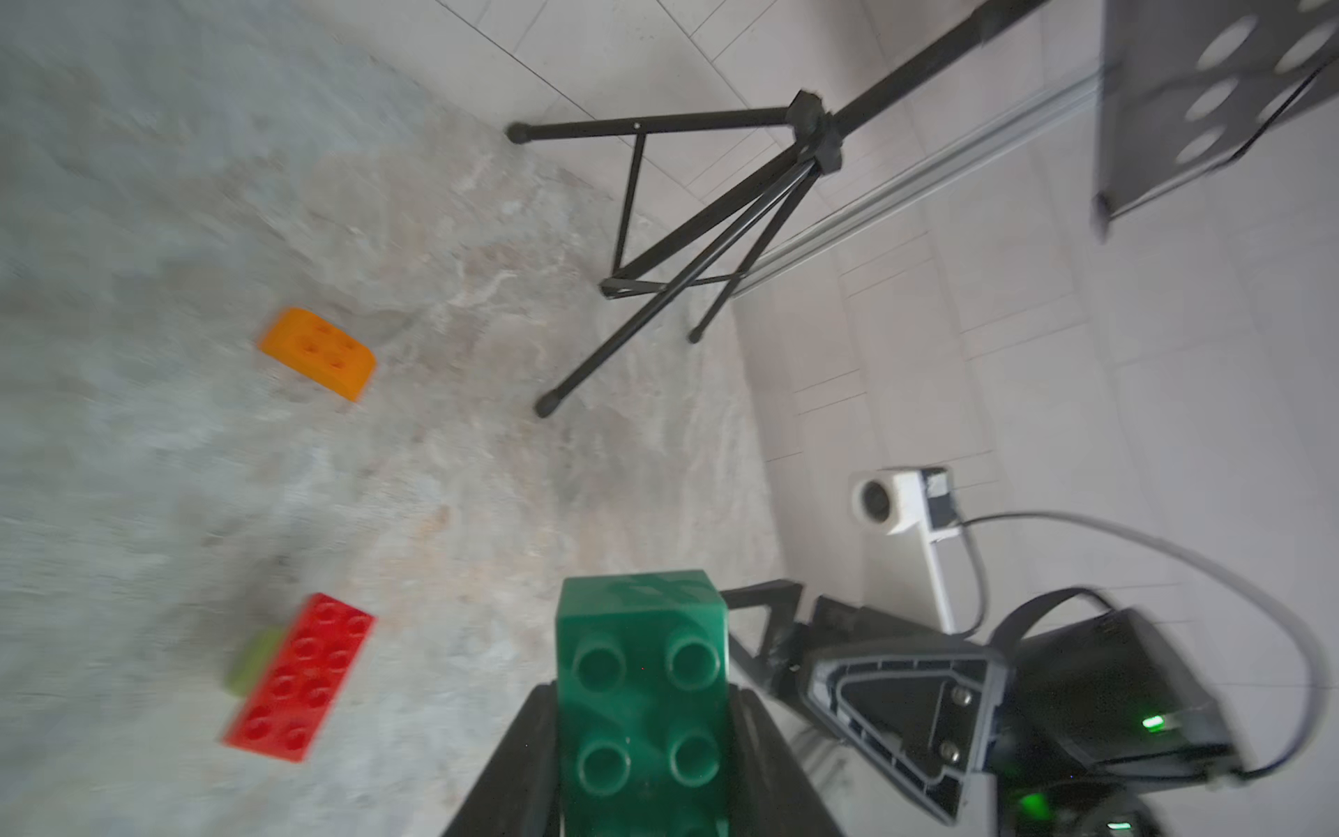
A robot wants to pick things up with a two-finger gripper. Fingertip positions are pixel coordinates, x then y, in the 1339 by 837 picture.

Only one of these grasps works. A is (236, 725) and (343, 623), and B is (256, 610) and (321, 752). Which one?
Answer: B

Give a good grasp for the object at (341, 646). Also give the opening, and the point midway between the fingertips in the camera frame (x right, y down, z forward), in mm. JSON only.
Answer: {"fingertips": [[234, 651], [347, 687]], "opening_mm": 55, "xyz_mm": [-178, 107, 233]}

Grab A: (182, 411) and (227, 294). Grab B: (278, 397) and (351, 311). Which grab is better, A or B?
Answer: B

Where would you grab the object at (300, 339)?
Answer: [[301, 390], [342, 321]]

